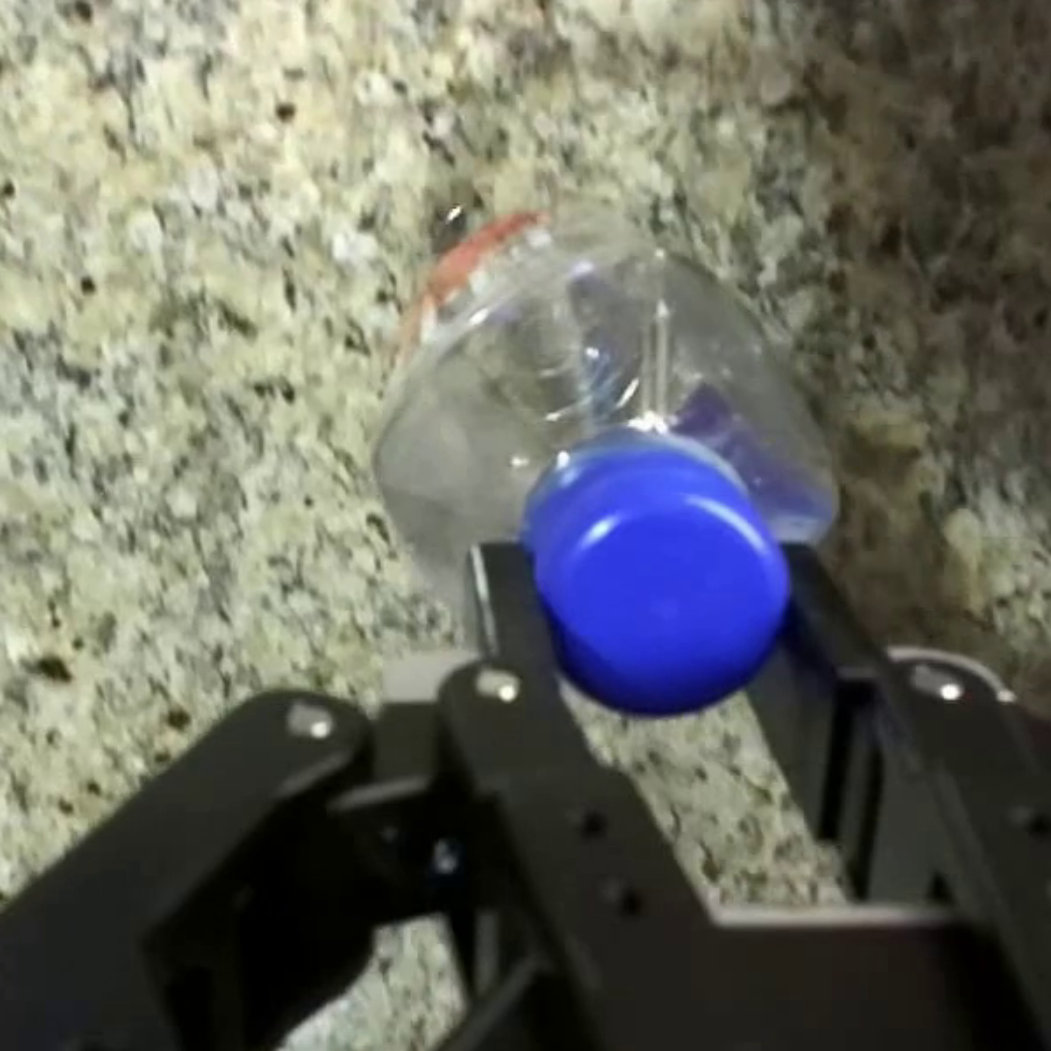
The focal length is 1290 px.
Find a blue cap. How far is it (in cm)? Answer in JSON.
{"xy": [664, 585], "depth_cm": 15.4}
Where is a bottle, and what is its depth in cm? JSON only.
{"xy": [593, 418], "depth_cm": 18.9}
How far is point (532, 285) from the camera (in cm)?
20.0
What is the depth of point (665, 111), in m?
0.349
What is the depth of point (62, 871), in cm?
9.9
